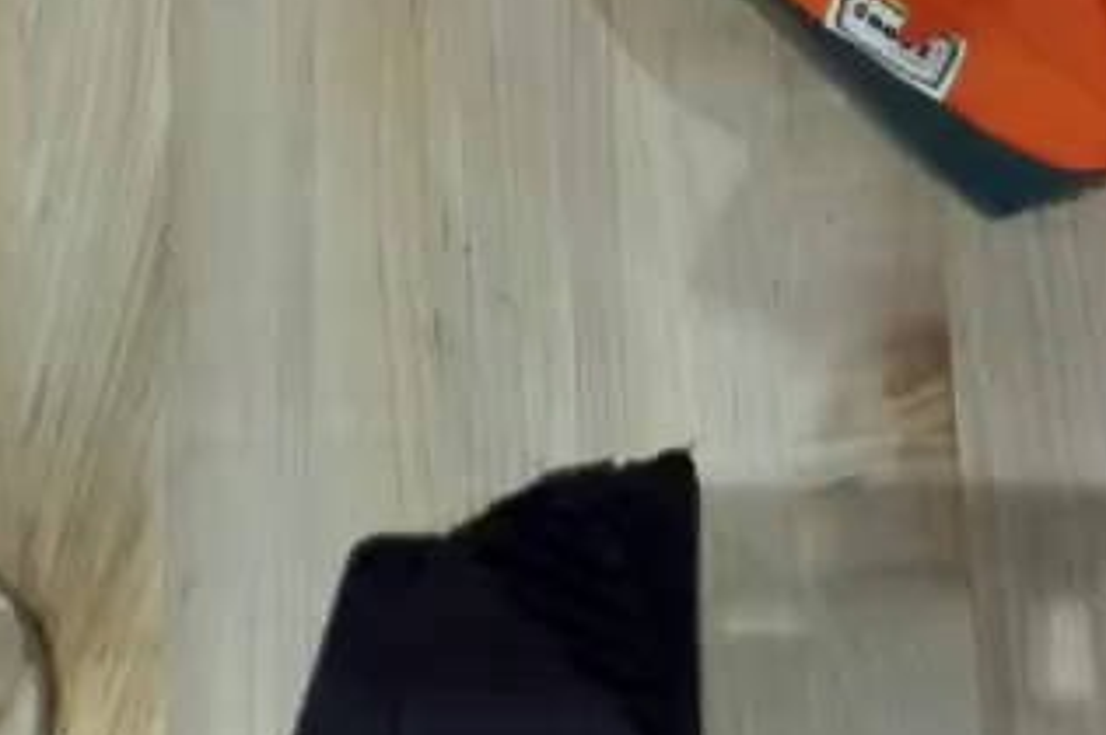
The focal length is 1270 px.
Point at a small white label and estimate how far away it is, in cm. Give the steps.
Pixel: (866, 15)
Endpoints: (834, 0), (956, 74)
Apparent size = sqrt((956 - 834)**2 + (74 - 0)**2) = 143 px
Actual size ~ 3.7 cm
Depth = focal length * actual size / apparent size = 1270 * 3.7 / 143 = 32.9 cm
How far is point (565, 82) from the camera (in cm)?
37.6
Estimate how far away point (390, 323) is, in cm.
37.1
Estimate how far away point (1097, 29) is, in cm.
28.9
